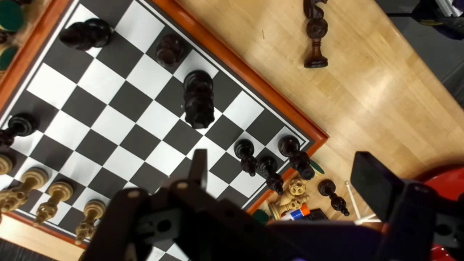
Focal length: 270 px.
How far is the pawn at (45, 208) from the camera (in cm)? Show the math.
True size ≈ 6.4 cm
Opposite edges: (33, 224), (67, 183)
Size in the image = sqrt((67 - 33)^2 + (224 - 183)^2) = 53 px
Depth = focal length * true size / size in the image = 270 * 6.4 / 53 = 32.6 cm
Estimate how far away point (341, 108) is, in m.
0.392
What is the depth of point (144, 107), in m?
0.332
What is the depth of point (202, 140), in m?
0.360
